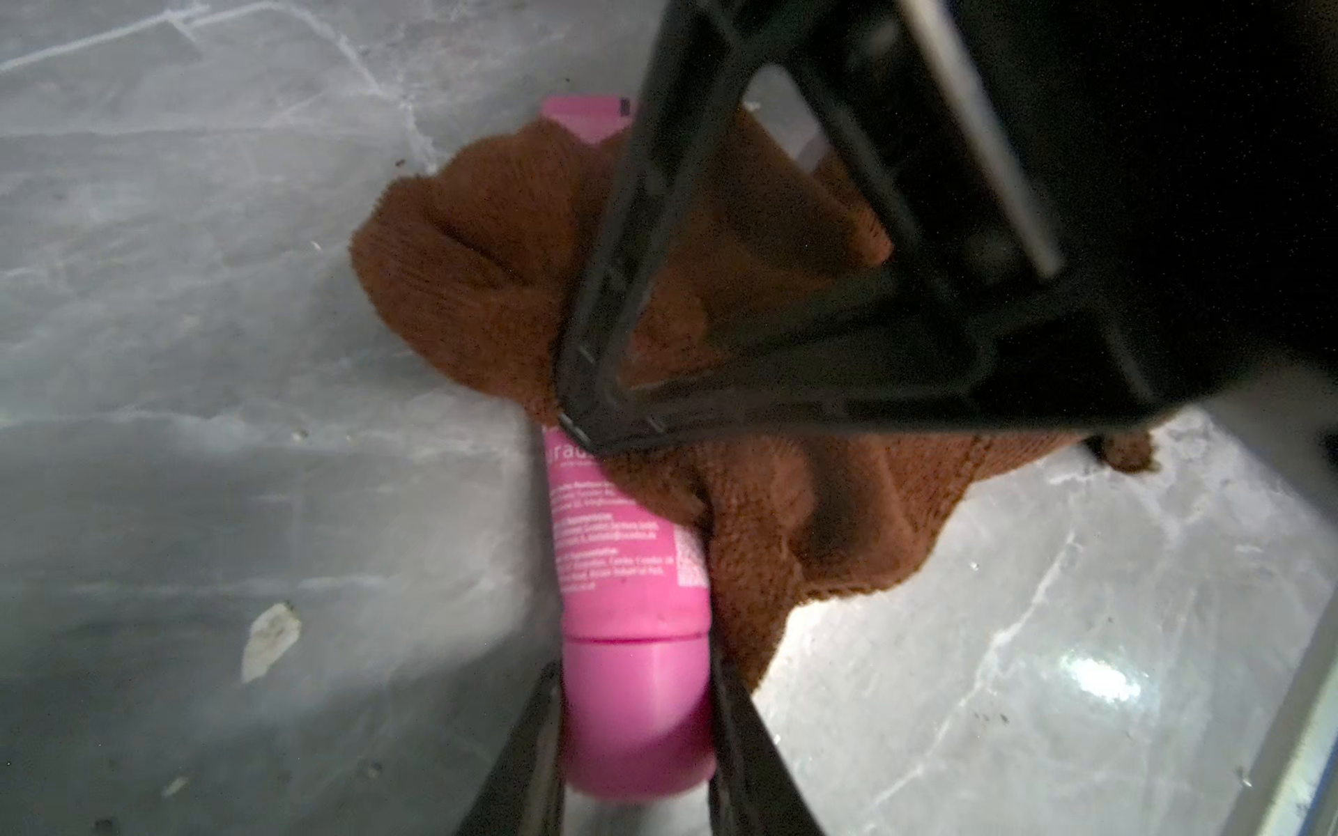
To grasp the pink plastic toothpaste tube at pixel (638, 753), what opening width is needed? It measures about 0.028m.
